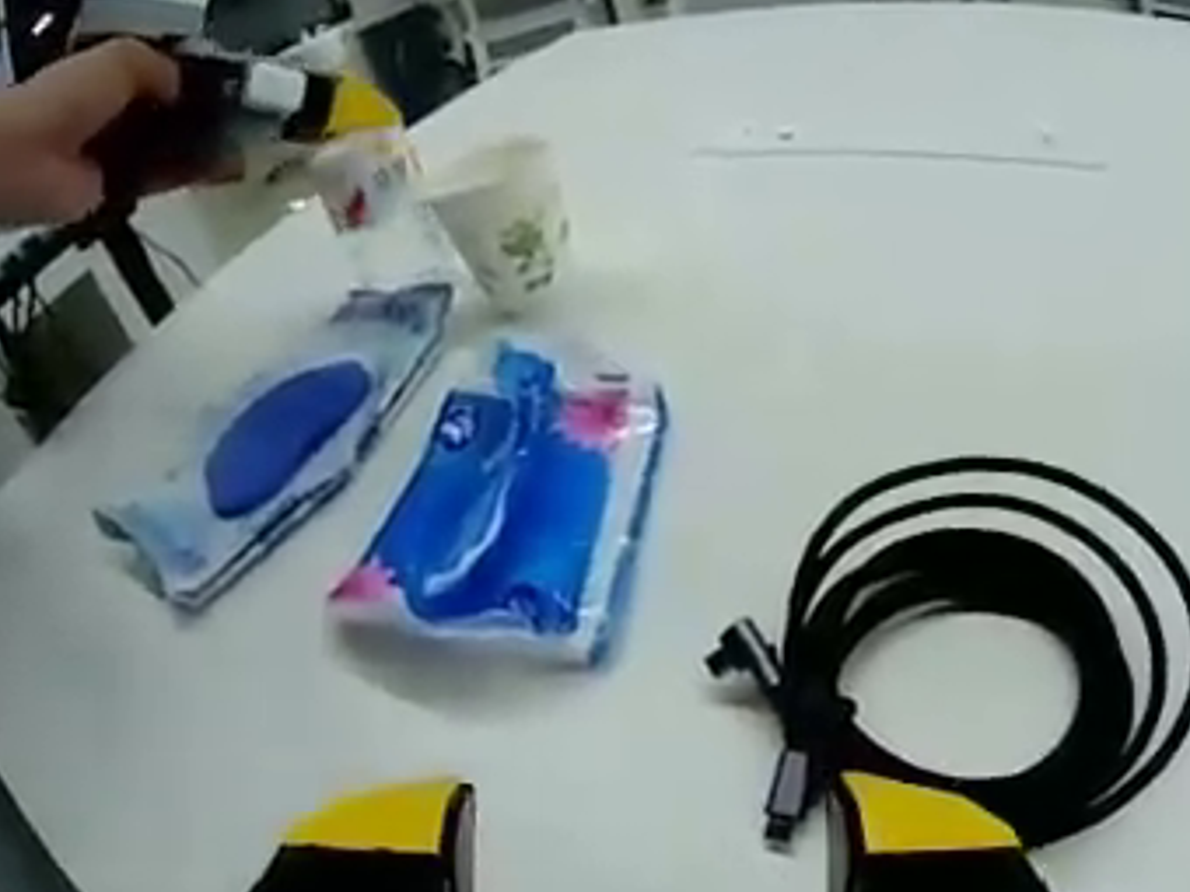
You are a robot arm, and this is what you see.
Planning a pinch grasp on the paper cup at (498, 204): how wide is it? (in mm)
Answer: Approx. 59 mm
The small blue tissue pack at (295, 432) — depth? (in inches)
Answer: Approx. 13.6 in
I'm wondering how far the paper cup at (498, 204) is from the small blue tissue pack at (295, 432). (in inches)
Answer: Approx. 6.0 in
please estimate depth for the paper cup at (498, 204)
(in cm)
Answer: Approx. 34.5 cm
